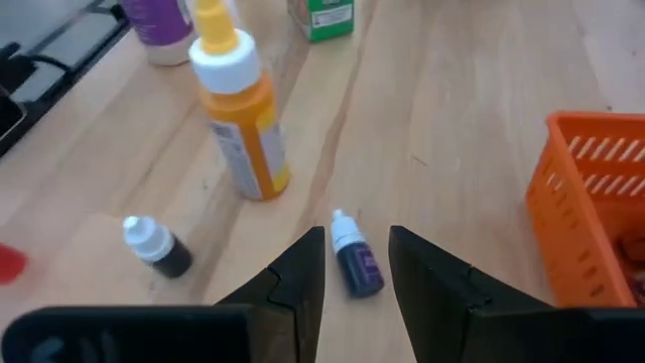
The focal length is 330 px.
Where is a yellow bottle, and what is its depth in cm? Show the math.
Position in the image: (240, 100)
Endpoints: (204, 107), (273, 88)
Size in pixels = √((273 − 204)² + (107 − 88)²) = 72 px
True size ≈ 3.2 cm
Distance = focal length × true size ÷ size in pixels = 330 × 3.2 ÷ 72 = 14.7 cm
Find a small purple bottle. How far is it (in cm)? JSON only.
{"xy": [356, 259], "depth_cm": 16.2}
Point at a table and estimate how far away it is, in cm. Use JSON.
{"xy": [484, 61], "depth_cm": 27.4}
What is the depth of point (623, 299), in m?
0.110
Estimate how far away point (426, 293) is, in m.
0.075
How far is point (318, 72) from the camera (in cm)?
27.2
